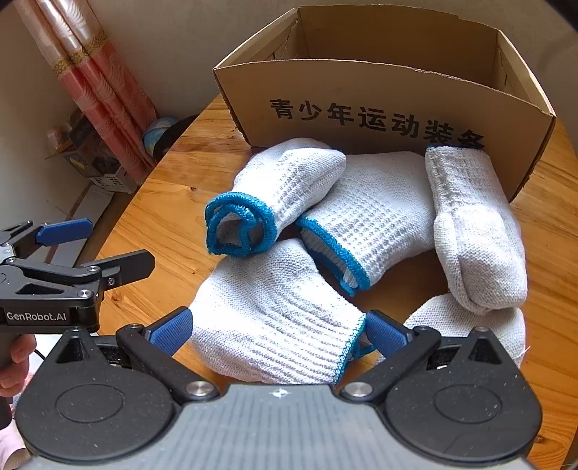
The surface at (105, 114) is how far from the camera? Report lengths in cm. Approx. 79 centimeters
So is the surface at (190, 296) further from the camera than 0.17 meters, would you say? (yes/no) Yes
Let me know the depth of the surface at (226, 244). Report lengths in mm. Approx. 183 millimeters
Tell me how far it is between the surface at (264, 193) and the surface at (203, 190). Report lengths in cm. Approx. 15 centimeters
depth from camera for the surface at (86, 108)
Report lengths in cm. Approx. 72 centimeters
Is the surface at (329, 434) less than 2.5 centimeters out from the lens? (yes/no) No
